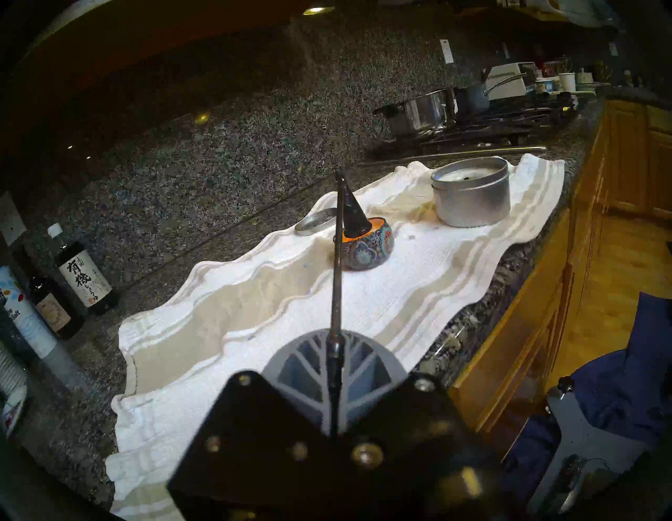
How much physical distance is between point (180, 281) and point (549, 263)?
1.978 ft

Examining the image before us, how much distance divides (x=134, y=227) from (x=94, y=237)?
94 mm

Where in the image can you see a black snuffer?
(336, 276)

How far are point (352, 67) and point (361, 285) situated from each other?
2.726ft

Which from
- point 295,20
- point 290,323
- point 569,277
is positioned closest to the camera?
point 290,323

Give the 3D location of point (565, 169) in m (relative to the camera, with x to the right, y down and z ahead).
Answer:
(0.338, -0.136, 0.317)

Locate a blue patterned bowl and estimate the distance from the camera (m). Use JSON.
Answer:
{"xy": [368, 248], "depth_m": 0.240}

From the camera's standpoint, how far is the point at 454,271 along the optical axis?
210 mm

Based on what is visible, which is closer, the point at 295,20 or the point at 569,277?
the point at 569,277

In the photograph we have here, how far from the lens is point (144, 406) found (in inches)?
6.96

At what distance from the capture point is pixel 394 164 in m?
0.649

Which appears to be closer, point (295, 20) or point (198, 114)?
point (198, 114)

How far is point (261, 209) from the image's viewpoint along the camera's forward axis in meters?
0.694

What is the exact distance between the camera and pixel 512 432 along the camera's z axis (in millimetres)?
611

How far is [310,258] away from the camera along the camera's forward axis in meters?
0.317

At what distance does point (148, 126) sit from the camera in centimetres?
49.7

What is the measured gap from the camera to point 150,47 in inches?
16.65

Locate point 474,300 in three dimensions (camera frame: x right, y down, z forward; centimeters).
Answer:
(10.0, 2.8, 17.7)

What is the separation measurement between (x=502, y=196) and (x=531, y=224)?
0.133 ft
